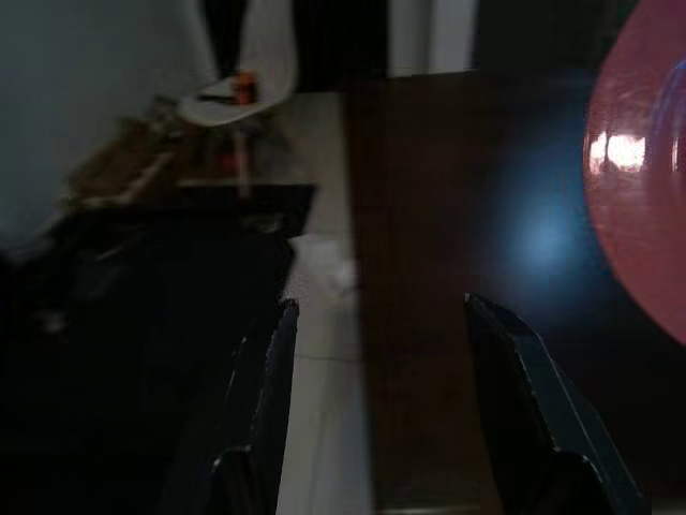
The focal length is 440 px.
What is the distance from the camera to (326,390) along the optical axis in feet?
3.186

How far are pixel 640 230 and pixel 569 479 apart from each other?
15.4 cm

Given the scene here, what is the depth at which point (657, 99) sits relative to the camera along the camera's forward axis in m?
0.190

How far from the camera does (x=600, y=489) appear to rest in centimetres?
6.2

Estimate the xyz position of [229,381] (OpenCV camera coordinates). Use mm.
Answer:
(-20, 21, 76)

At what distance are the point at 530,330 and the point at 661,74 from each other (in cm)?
17.1

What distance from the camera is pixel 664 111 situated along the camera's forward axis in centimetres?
19.0

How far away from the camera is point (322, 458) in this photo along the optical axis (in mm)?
879

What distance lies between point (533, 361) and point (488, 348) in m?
0.014

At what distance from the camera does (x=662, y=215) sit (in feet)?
0.609

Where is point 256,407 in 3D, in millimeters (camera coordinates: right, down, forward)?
(-15, 25, 73)

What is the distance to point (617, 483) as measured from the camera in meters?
0.062

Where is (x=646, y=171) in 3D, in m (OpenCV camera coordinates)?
(0.131, -0.038, 0.189)

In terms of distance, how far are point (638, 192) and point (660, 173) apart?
1.4 centimetres

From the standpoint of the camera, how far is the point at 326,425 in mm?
920

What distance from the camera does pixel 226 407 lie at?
0.235ft
